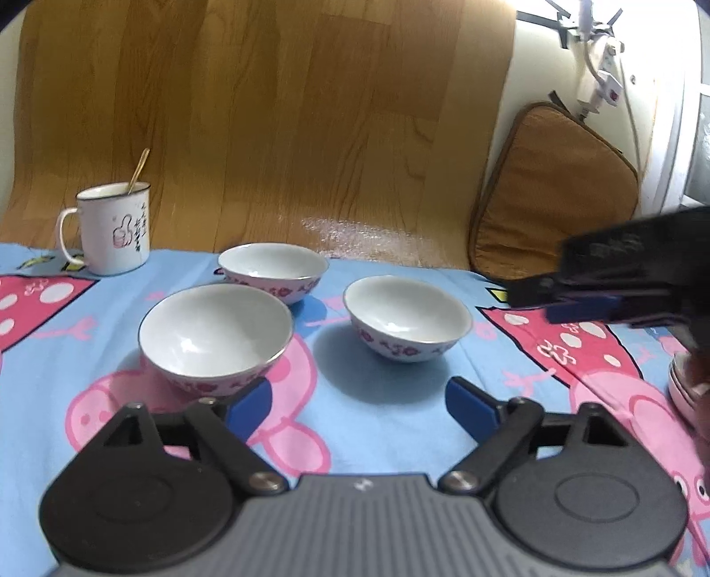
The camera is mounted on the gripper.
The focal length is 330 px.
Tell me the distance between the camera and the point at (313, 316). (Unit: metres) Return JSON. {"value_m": 0.272}
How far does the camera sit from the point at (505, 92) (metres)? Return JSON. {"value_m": 0.370}
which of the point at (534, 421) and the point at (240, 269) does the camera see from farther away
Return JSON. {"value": "point at (240, 269)"}
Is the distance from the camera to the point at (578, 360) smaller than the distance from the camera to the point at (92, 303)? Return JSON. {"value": false}
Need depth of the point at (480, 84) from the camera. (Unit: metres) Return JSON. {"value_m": 0.360}
